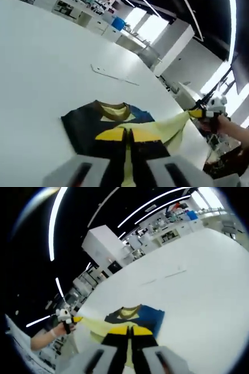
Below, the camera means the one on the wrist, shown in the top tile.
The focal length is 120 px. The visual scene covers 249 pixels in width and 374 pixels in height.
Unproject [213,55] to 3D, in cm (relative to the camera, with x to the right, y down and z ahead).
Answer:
(396.8, -153.5, 393.8)

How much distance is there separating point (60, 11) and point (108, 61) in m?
4.563

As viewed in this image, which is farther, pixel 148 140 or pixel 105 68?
pixel 105 68

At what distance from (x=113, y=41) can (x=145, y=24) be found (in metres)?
4.524

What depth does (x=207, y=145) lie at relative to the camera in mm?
656

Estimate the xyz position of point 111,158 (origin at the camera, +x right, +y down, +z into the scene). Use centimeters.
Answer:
(-0.9, 4.5, 7.2)

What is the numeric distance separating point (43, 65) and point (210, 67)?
554.8 centimetres

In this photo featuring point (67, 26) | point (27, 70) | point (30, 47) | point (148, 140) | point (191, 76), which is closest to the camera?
point (148, 140)

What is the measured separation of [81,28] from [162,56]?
161.49 inches

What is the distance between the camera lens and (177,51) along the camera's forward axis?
4.366 metres

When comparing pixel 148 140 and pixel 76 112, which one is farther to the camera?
pixel 76 112

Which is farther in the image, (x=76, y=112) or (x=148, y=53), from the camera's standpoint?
(x=148, y=53)

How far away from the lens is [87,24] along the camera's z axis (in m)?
1.928

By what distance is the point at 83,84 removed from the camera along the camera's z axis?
357 mm

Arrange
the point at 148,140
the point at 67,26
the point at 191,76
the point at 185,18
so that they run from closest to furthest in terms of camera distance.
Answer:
the point at 148,140, the point at 67,26, the point at 185,18, the point at 191,76

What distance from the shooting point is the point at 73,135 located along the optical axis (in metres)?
0.213

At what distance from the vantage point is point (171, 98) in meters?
0.874

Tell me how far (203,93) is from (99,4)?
663.1 centimetres

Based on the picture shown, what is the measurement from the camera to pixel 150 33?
5.538 m

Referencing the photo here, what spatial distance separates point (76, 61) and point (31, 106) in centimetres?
27.5

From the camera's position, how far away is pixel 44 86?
0.247 m

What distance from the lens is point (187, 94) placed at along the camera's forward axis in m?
2.165

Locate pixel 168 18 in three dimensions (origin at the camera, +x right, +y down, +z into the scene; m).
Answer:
(2.261, -3.736, 4.870)
